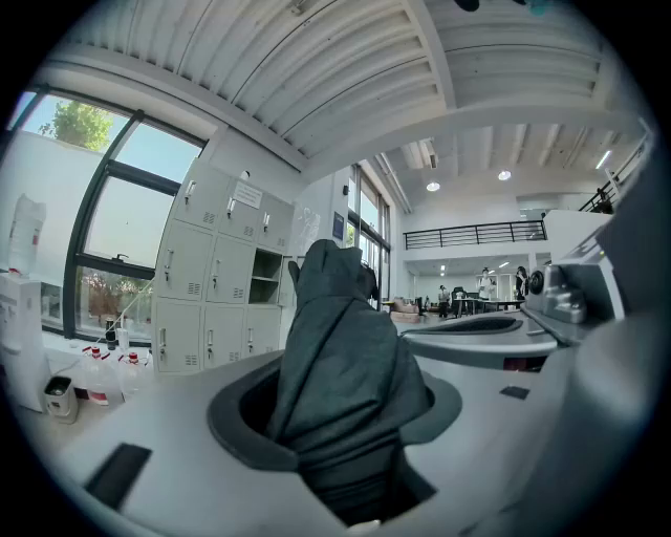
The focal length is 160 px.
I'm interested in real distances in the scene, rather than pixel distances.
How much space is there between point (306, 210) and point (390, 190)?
5063 mm

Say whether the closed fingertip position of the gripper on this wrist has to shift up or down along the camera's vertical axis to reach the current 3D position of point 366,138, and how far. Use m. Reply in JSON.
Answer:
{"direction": "up", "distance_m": 1.422}

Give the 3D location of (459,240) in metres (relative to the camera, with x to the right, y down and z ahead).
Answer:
(5.006, -1.083, 5.395)

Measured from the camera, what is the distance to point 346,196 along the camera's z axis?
116.50 inches

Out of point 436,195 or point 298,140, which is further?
point 436,195

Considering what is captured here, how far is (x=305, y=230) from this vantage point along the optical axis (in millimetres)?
1598

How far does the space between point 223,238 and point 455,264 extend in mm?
7493

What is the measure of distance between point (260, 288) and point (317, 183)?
1797 millimetres

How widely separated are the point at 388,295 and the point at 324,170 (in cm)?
491.1

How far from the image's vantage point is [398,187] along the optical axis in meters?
5.357

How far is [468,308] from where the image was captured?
12.404ft

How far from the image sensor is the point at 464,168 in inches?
188.88

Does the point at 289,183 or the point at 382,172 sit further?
the point at 382,172

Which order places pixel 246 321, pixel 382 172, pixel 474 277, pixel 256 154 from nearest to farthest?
pixel 246 321, pixel 256 154, pixel 382 172, pixel 474 277

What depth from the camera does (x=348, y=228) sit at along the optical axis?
140.68 inches

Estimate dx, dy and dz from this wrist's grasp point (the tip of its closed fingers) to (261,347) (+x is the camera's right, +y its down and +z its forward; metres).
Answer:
(-0.571, 0.557, 0.952)

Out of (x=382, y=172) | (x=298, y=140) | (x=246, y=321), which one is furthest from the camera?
(x=382, y=172)

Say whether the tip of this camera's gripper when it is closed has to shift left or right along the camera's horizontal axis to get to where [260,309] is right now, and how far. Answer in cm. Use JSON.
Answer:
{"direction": "left", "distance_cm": 56.2}

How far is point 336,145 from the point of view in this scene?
167.3 cm

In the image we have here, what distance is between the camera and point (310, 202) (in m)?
2.171

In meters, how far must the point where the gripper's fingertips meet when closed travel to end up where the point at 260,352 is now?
1.255

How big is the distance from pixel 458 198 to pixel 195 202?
312.43 inches

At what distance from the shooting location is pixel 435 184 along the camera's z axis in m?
5.117

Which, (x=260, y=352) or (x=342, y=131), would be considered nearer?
(x=260, y=352)

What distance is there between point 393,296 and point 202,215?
19.027ft

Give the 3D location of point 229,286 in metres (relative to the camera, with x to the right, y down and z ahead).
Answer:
(-0.689, 0.126, 0.906)

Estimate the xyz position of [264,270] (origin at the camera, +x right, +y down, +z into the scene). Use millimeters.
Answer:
(-709, 26, 1499)
